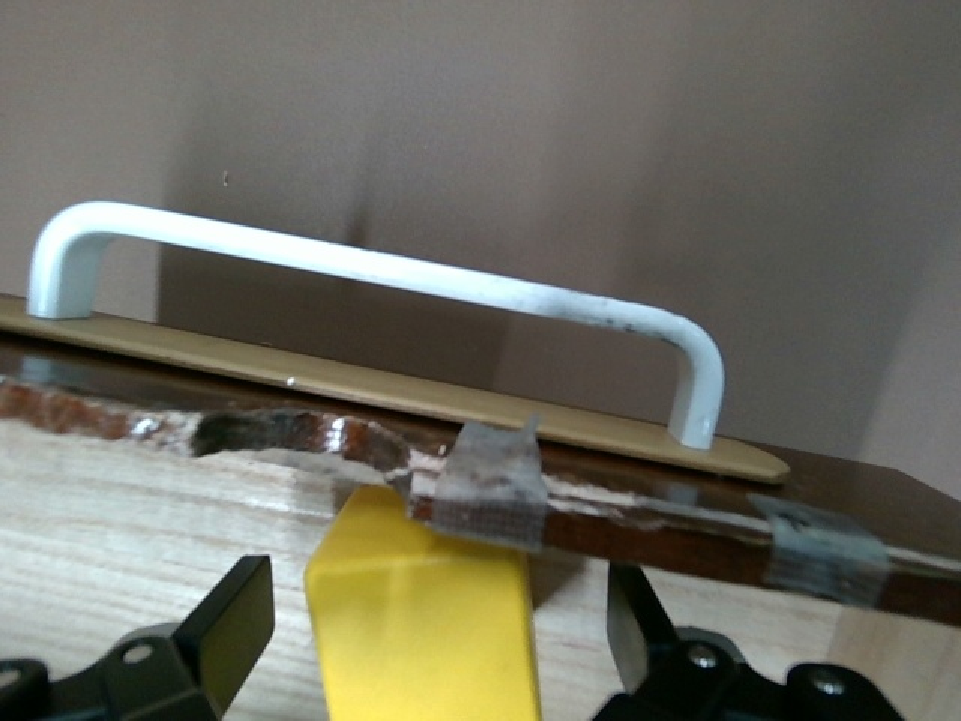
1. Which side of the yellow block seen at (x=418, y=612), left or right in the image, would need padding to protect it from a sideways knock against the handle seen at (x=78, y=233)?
left
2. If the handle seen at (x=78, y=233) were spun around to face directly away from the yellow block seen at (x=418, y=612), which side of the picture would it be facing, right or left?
left
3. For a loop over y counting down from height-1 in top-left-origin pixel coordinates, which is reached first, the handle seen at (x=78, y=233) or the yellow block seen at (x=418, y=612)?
the yellow block
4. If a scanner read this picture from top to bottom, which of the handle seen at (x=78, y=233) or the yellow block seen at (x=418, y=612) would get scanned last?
the yellow block
